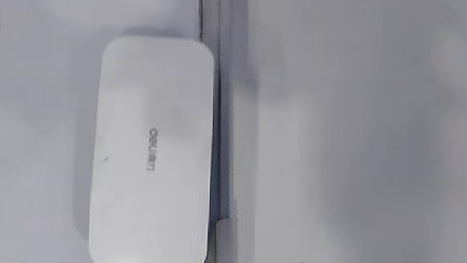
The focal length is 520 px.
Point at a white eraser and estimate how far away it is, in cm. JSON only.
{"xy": [149, 205], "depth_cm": 26.3}
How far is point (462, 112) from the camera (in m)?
0.307
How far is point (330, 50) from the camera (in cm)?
31.5
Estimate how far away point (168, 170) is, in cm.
26.5
